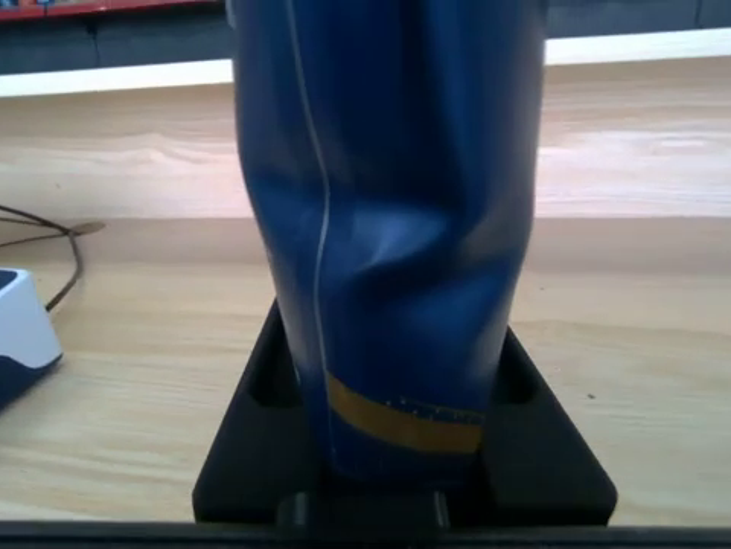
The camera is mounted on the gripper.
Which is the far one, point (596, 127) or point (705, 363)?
point (596, 127)
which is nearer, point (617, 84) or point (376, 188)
point (376, 188)
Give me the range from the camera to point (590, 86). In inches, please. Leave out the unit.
17.8
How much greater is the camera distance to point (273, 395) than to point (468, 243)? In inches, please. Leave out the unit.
1.3
